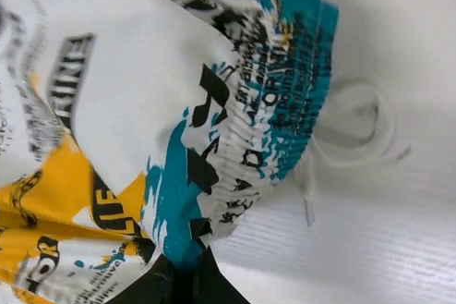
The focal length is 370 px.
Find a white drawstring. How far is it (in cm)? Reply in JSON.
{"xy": [355, 107], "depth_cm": 16.1}
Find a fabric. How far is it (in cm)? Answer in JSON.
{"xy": [95, 127], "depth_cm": 16.5}
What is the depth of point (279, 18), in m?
0.133
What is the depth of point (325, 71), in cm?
13.3
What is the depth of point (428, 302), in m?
0.174
